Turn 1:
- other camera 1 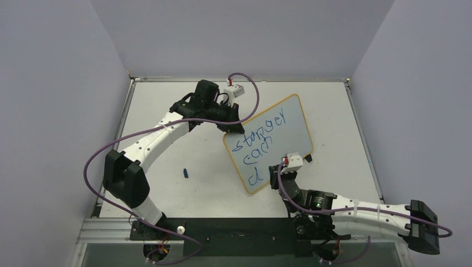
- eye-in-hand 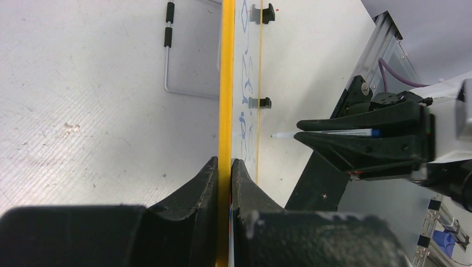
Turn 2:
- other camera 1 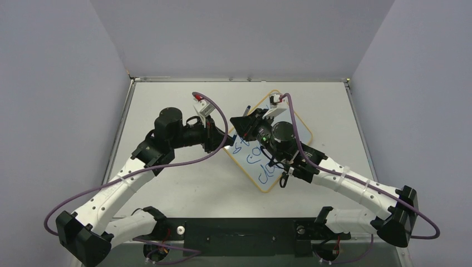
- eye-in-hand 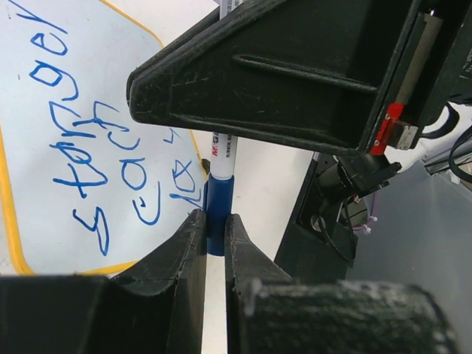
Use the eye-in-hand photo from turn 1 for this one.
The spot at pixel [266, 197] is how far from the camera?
86 mm
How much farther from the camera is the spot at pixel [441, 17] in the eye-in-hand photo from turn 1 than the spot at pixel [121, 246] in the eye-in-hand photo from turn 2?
274 mm
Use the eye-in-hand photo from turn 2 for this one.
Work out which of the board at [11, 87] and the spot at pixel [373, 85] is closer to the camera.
the spot at pixel [373, 85]
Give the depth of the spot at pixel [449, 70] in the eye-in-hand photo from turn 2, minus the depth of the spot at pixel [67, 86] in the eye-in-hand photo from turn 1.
-173 mm
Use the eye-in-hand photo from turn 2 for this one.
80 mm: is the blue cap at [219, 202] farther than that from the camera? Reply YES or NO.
YES
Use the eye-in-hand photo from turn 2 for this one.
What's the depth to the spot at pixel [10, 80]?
256 mm
